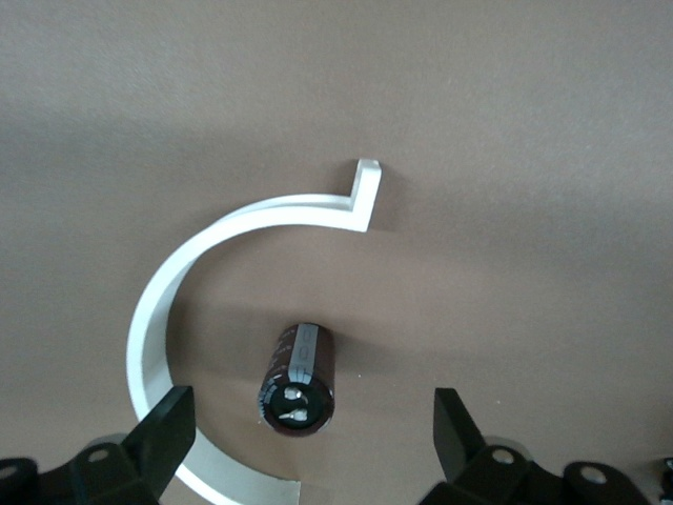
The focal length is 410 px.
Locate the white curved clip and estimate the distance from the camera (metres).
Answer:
[198, 248], 0.159 metres

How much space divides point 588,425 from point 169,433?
0.657 feet

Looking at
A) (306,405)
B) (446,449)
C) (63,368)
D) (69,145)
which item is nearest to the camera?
(446,449)

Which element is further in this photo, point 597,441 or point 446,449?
point 597,441

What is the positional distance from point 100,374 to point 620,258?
0.836 feet

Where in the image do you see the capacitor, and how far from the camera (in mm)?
(299, 379), 151 mm

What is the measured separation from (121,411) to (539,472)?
0.637 ft

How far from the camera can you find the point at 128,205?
180 mm

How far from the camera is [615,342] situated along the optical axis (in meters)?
0.195

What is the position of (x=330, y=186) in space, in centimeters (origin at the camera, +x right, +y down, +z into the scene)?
(-0.4, -3.0, 17.7)

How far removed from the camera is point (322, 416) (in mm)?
154

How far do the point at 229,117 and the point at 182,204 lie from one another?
1.71 inches

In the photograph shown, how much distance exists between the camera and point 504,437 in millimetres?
210

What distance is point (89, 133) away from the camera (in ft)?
0.565

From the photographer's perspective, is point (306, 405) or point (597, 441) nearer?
point (306, 405)

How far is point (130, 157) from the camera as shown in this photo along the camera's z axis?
17.5 cm

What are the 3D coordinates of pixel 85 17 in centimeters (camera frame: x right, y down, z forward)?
(-10.1, -9.5, 16.1)

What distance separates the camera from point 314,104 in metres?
0.169

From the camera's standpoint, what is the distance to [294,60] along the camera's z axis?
0.164 meters
